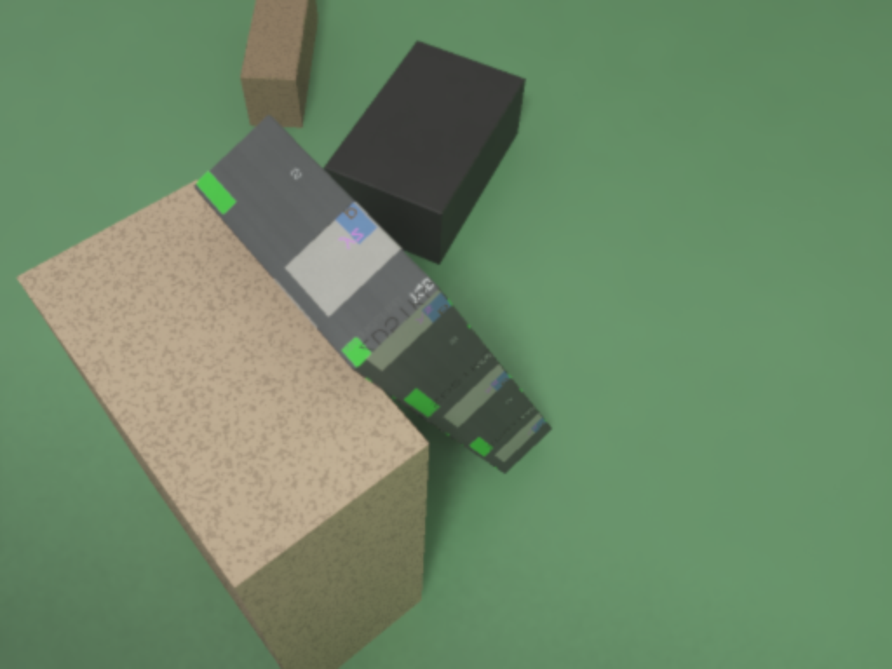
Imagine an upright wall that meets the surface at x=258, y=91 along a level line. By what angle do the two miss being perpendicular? about 90°
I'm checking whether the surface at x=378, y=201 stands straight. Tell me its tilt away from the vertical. about 0°
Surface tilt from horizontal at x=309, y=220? about 22°
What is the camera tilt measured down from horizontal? about 59°
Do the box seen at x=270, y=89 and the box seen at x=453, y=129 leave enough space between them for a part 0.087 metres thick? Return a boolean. false
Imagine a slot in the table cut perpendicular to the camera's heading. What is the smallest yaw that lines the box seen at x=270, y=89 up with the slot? about 89°
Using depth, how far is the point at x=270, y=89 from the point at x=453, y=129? about 0.104 metres
